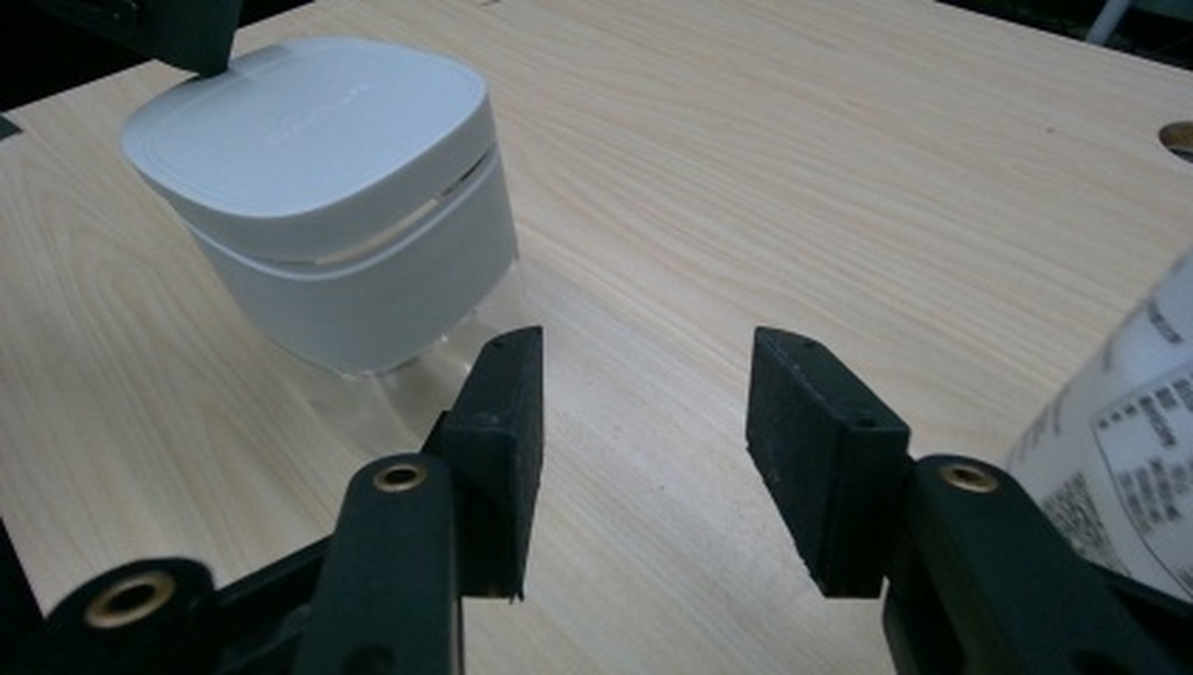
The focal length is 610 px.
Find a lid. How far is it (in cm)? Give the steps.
Pixel: (296, 147)
Opposite edges: (175, 208), (471, 70)
Size in pixels = sqrt((471 - 175)^2 + (208 - 70)^2) = 327 px
Real size ≈ 7.9 cm
Depth = focal length * real size / size in pixels = 610 * 7.9 / 327 = 14.7 cm
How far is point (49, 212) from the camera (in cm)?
31.3
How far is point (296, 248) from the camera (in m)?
0.131
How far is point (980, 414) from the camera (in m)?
0.225
